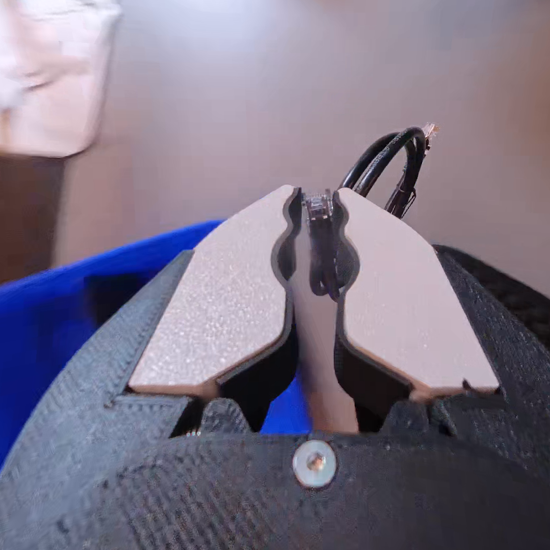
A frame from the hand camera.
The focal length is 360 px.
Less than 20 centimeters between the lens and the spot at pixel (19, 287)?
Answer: No.
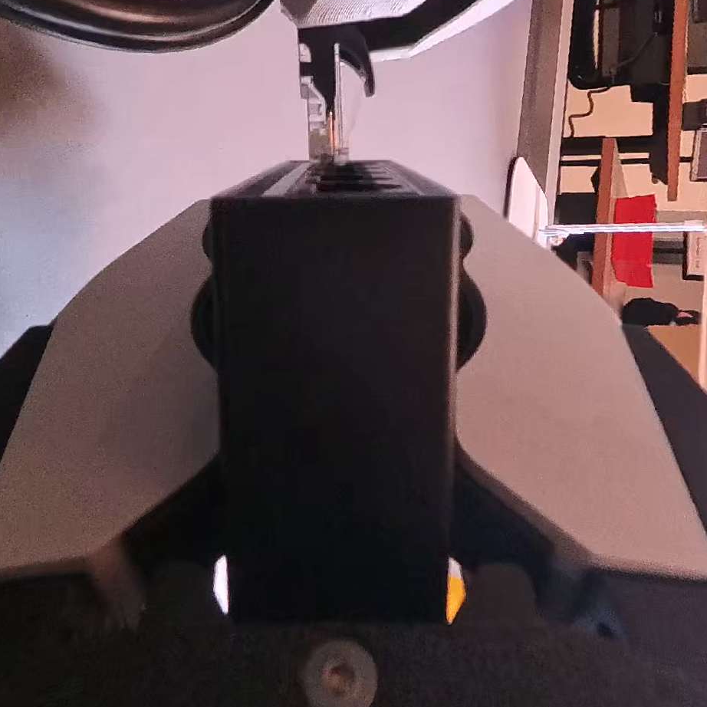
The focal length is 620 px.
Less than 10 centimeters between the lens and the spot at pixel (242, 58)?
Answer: No.
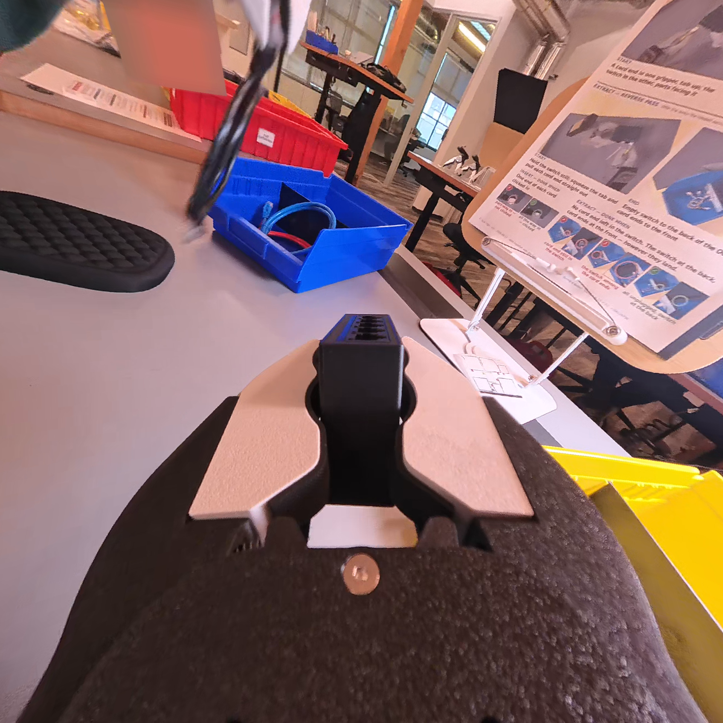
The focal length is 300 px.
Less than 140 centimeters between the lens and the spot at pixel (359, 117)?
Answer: No.
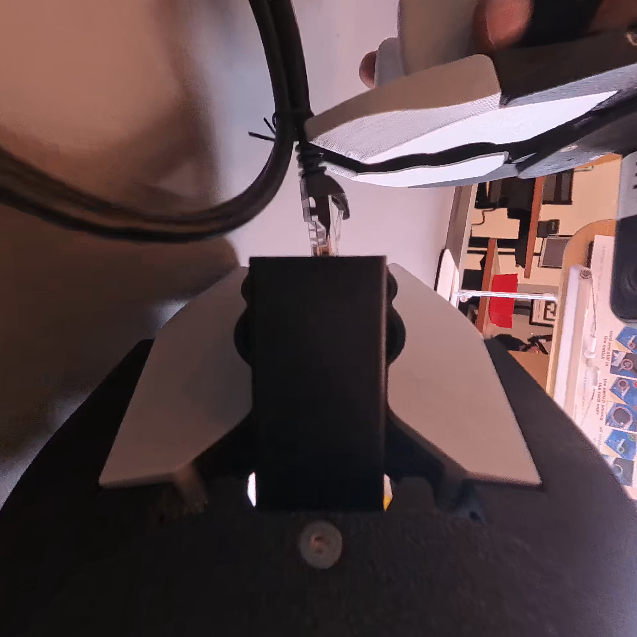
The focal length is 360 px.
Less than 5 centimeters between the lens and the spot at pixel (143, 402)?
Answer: No.
